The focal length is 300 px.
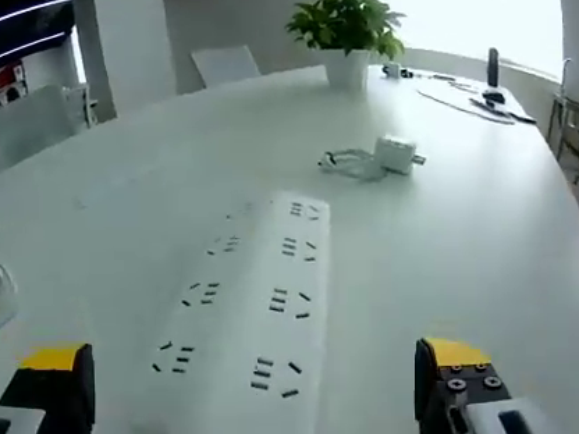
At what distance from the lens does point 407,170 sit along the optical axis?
329 mm

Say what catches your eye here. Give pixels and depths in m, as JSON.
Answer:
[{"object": "matt white tabletop", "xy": [458, 249], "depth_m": 0.222}, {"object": "skewed power strip", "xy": [242, 324], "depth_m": 0.142}]

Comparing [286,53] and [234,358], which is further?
[286,53]

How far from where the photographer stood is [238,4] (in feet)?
7.460

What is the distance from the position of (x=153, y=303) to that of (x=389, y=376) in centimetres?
16.5

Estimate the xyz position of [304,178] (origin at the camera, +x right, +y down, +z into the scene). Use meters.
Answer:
(0.017, -0.044, 0.340)

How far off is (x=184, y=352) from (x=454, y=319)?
168 millimetres

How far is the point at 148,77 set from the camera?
221.1 cm

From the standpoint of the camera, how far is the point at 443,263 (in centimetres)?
21.0

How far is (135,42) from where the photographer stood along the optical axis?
6.485 feet

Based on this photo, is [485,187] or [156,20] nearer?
[485,187]

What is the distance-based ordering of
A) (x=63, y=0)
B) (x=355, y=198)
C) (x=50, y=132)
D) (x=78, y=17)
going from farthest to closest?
(x=63, y=0) > (x=78, y=17) > (x=50, y=132) > (x=355, y=198)

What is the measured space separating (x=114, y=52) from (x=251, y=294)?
8.692 ft

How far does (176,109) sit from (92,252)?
2.159 ft

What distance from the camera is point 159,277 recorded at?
214 mm

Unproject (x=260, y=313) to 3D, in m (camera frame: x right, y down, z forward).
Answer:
(-0.014, 0.051, 0.149)

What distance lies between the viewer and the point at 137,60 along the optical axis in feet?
6.764

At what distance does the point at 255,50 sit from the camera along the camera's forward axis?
8.135 ft
